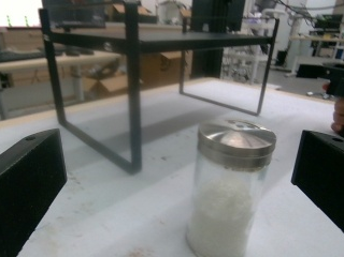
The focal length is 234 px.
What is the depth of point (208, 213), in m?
0.160
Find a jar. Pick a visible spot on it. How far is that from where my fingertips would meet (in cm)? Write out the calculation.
Where the fingertips would meet: at (175, 144), depth ≈ 11.4 cm
Jar: at (229, 187), depth ≈ 14.4 cm
Forward = object depth - fingertip depth = 14.4 - 11.4 = 3.0 cm
Right of the fingertips ≈ 3.6 cm
Down from the fingertips ≈ 2.9 cm
Distance = sqrt(forward^2 + right^2 + down^2) = sqrt(3.0^2 + 3.6^2 + 2.9^2) = 5.5 cm
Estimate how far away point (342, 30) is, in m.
3.675
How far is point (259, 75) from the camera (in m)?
3.283
